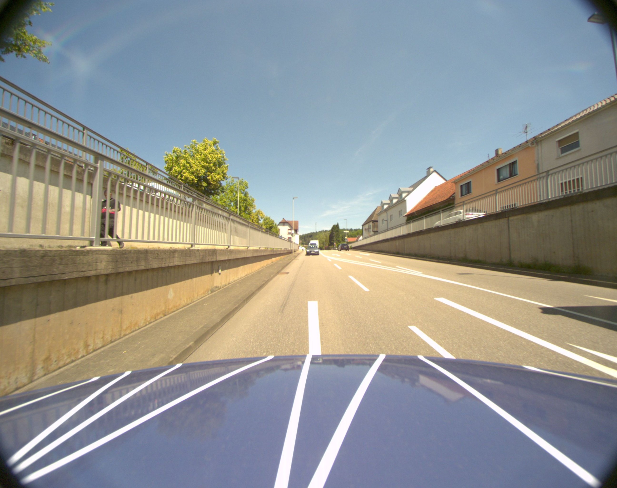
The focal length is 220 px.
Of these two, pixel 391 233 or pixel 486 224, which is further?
pixel 391 233

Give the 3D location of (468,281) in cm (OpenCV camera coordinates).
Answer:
(623, 136, 850)

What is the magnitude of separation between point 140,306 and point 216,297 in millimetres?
2791

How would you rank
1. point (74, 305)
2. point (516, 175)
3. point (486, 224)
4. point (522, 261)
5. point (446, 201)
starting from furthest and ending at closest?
1. point (446, 201)
2. point (516, 175)
3. point (486, 224)
4. point (522, 261)
5. point (74, 305)

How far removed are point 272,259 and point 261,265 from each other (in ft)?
11.5

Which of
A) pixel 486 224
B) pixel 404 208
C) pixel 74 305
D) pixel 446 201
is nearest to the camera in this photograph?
pixel 74 305

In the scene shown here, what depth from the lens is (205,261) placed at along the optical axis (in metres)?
5.64

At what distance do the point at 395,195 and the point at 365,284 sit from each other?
126 feet

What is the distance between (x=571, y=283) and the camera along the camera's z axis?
23.7 ft

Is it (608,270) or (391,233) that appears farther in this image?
(391,233)

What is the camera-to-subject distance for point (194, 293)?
208 inches

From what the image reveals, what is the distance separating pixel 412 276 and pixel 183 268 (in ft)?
30.7

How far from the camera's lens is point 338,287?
26.9ft

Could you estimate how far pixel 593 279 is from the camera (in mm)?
7476

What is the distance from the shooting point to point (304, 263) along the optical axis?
1842cm

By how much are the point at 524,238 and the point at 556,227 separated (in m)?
1.36

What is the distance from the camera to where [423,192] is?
36.6 meters

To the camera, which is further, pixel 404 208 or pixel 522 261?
pixel 404 208

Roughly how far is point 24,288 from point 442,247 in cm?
1884

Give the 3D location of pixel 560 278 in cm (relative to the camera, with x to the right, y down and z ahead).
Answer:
(926, 116, 799)

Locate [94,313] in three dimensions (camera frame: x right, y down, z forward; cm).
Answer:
(-282, 88, 284)

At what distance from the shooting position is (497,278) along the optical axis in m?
9.00

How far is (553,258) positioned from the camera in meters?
8.71
